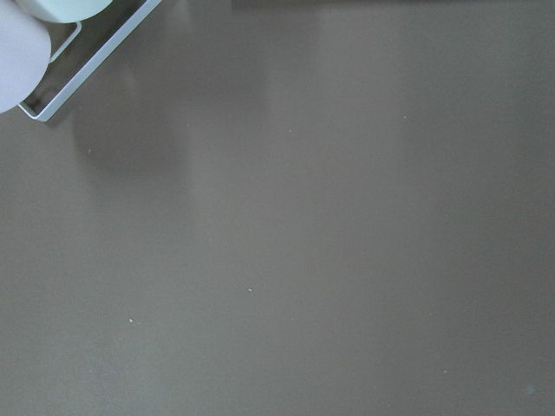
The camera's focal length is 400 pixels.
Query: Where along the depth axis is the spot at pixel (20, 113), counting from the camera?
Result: ~357 millimeters.
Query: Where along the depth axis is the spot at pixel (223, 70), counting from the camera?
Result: ~353 millimeters.
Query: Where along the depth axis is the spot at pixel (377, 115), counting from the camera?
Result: ~352 millimeters.
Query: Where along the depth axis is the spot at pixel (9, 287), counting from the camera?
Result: ~363 millimeters.
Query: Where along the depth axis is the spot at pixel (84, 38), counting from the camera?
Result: ~351 millimeters.
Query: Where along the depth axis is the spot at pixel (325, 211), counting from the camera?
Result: ~356 millimeters.
